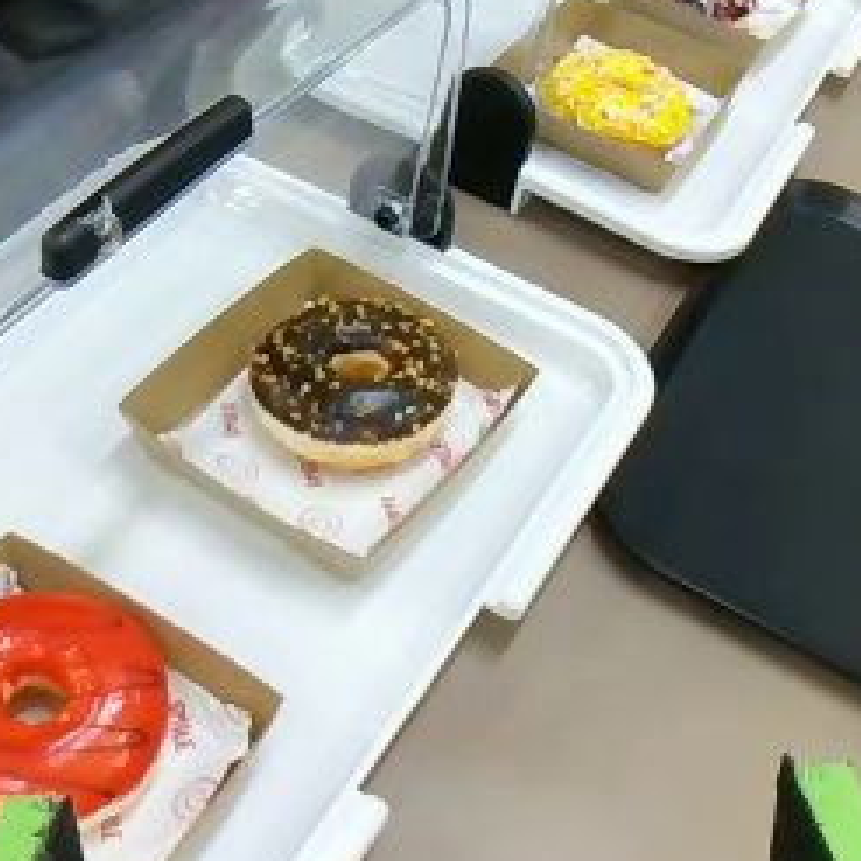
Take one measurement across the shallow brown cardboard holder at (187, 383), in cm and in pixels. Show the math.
True size ≈ 13.4 cm
Edges: (208, 326), (460, 484)
Size in pixels = √((460 − 208)² + (484 − 326)²) = 297 px
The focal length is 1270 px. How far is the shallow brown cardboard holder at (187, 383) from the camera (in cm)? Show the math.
Depth = focal length × true size ÷ size in pixels = 1270 × 13.4 ÷ 297 = 57.3 cm
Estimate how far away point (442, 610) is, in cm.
50.8
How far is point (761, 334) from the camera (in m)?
0.656
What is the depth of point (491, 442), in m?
0.561
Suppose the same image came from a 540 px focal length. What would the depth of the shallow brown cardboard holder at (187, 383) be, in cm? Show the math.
Depth = focal length × true size ÷ size in pixels = 540 × 13.4 ÷ 297 = 24.4 cm
